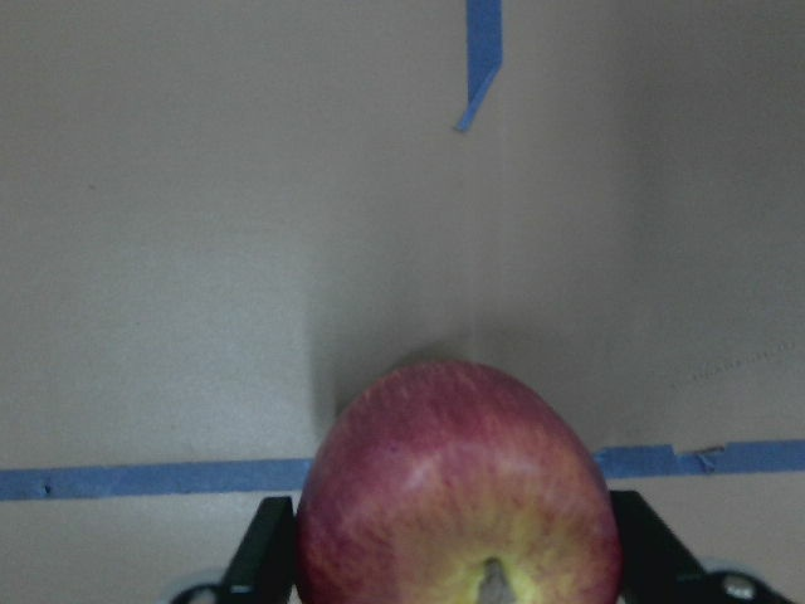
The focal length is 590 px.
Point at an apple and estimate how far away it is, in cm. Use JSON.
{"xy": [450, 491], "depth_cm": 12.8}
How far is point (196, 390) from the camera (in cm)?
17.6
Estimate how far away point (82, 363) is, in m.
0.17
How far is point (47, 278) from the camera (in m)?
0.17
